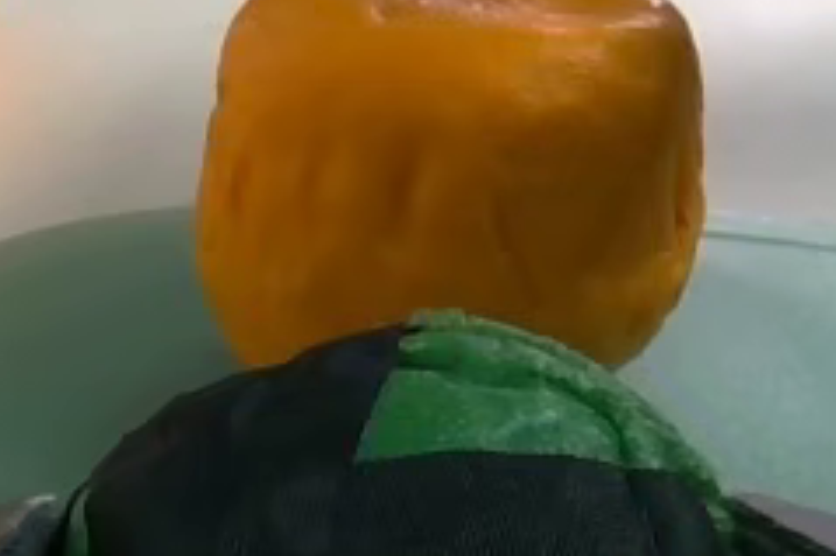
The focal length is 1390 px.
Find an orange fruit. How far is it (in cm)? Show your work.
Position in the image: (456, 120)
Opposite edges: (208, 146), (701, 146)
Size in pixels = 701 - 208 = 493 px
Real size ≈ 6.1 cm
Distance from the camera = focal length * real size / size in pixels = 1390 * 6.1 / 493 = 17.2 cm
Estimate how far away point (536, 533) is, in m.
0.08
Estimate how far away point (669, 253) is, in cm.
17.2
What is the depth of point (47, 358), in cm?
20.6
